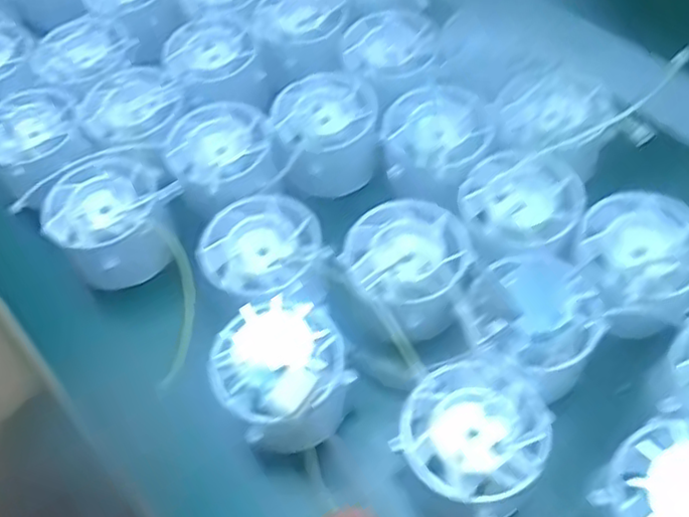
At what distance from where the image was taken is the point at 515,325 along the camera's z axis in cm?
25.4

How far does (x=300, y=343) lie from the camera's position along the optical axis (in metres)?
0.248

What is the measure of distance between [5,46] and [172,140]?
12.6 cm

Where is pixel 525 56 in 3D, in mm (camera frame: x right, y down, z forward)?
(86, -96, 330)

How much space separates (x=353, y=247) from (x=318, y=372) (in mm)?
61

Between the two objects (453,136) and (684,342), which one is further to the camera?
(453,136)

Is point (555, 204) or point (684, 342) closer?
point (684, 342)

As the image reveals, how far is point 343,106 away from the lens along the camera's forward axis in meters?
0.326

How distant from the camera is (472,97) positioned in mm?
321

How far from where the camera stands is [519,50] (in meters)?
0.332

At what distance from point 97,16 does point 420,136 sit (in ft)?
0.622

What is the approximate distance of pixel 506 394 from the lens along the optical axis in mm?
248

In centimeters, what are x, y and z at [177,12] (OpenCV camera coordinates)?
(-8.9, -13.1, 36.8)

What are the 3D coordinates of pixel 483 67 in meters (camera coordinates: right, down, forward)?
(0.066, -0.090, 0.329)

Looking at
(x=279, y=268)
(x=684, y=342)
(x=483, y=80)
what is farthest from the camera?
(x=483, y=80)

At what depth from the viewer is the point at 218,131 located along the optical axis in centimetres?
32.5

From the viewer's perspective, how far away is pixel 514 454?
235 millimetres

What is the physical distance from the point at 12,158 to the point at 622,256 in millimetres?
272

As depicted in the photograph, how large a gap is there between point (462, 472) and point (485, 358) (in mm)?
43

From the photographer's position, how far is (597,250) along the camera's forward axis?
27.8 centimetres

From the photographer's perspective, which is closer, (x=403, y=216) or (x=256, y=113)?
(x=403, y=216)

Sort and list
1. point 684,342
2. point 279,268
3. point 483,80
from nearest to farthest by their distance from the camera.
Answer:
point 684,342, point 279,268, point 483,80

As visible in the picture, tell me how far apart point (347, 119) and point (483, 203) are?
7.6cm
